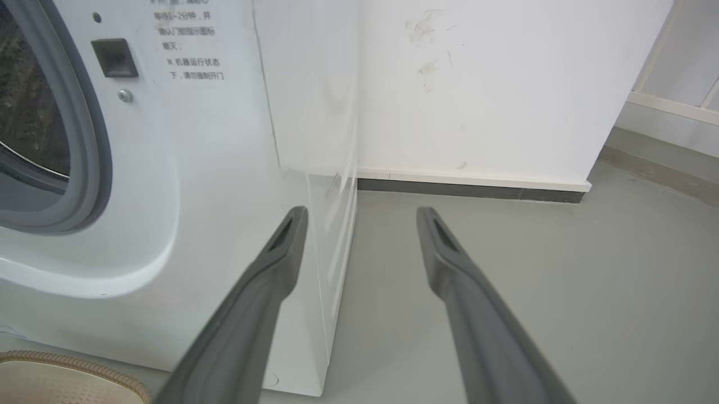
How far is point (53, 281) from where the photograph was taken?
30.8 cm

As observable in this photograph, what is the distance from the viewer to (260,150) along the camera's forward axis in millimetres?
164

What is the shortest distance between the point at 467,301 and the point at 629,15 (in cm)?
84.3

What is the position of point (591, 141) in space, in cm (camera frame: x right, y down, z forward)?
(61.6, -15.0, 71.6)

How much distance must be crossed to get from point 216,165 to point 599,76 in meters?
0.84

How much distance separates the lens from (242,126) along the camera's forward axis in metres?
0.15

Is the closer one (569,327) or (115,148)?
(115,148)

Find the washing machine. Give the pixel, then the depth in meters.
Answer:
[196, 169], 0.176 meters

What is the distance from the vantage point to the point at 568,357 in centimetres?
45.5

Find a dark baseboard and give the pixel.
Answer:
[466,191]

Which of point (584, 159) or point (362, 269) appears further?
point (584, 159)

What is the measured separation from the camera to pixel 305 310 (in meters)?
0.27

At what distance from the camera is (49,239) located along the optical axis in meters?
0.28

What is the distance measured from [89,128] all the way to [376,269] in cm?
53.8

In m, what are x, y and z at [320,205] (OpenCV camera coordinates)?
(-0.041, 0.007, 0.301)

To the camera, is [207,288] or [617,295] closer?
[207,288]

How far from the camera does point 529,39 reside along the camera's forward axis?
0.61 meters

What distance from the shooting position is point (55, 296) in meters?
0.31

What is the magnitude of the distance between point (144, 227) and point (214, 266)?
7.9cm
